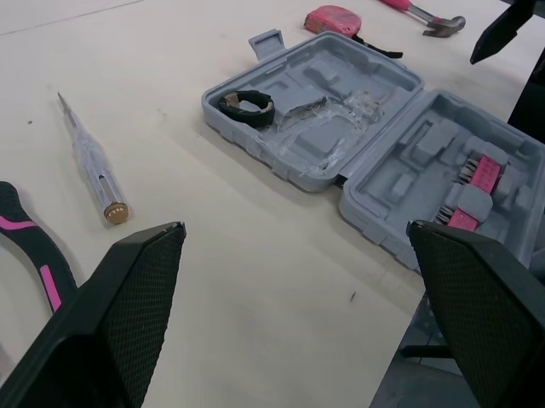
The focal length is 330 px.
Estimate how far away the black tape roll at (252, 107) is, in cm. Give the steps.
True size ~ 4.4 cm
Endpoints: (223, 96), (274, 116)
Apparent size = sqrt((274 - 223)**2 + (116 - 96)**2) = 55 px
Distance = focal length * true size / apparent size = 330 * 4.4 / 55 = 26.4 cm
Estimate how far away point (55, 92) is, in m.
0.258
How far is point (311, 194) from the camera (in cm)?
23.5
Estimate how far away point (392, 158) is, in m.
0.256
